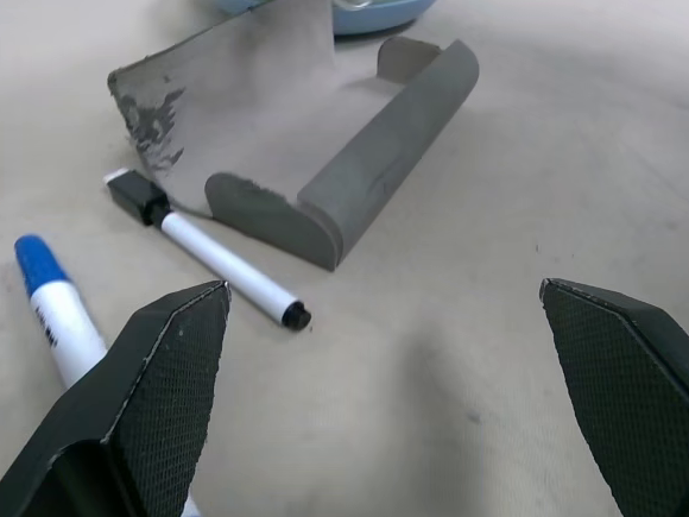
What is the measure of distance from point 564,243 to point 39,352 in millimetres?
175

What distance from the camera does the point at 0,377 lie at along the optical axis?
126 mm

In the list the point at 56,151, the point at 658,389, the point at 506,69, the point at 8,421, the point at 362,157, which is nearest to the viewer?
the point at 658,389

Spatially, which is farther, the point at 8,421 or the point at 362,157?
the point at 362,157

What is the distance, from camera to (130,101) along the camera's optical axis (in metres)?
0.154

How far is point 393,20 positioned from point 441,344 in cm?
24.8

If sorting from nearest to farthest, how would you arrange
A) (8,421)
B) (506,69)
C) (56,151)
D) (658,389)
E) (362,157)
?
(658,389) < (8,421) < (362,157) < (56,151) < (506,69)

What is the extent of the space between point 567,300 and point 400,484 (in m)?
0.057

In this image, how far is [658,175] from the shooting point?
206mm

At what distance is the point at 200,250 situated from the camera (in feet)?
0.510

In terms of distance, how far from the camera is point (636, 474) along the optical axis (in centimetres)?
7.1

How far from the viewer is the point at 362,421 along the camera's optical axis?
0.395ft

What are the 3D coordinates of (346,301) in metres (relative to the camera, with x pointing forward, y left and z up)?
(0.149, -0.001, -0.014)

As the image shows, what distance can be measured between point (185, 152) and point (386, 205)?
8.1cm

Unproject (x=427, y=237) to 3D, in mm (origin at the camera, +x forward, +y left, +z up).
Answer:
(172, -30, 8)

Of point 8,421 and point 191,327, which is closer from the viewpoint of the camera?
point 191,327

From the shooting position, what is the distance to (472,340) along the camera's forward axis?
0.140 m

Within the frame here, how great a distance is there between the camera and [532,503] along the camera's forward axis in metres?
0.107

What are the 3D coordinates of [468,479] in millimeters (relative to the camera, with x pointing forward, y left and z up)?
(111, -29, -53)

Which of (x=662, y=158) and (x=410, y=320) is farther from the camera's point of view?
(x=662, y=158)

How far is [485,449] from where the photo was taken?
0.116m

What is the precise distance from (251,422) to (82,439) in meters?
0.066
